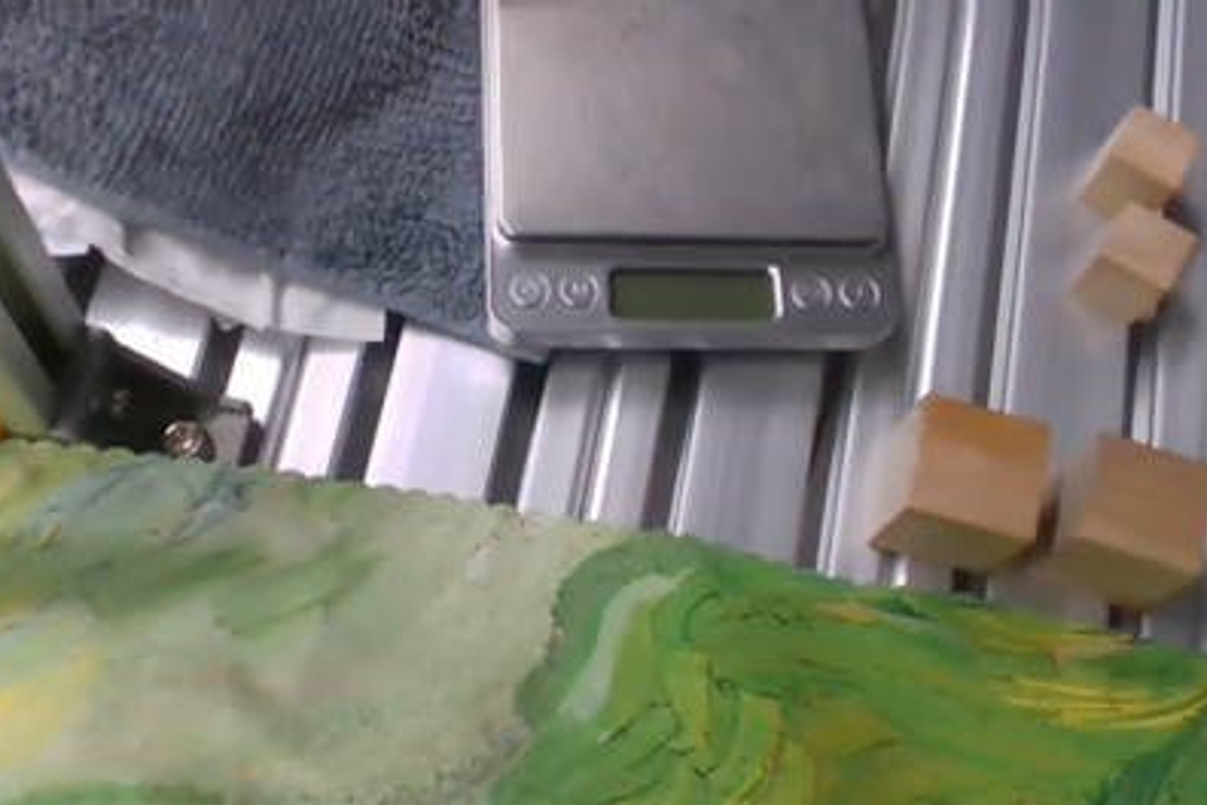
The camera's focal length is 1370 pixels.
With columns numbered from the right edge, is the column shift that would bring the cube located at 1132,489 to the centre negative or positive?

positive

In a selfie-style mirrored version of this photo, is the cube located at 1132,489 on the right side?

no

